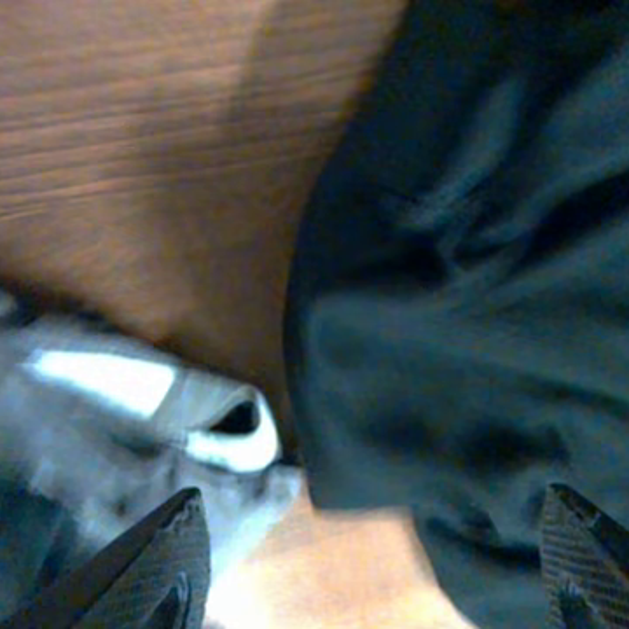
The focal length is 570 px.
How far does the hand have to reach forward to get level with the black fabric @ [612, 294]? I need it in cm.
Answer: approximately 13.8 centimeters
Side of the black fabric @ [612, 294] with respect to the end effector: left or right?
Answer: right
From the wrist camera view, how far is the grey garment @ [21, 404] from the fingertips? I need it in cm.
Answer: approximately 13.9 centimeters
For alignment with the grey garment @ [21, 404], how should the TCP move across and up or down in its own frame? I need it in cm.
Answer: left by 11.2 centimeters, then down by 3.1 centimeters
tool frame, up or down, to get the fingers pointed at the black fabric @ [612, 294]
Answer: down
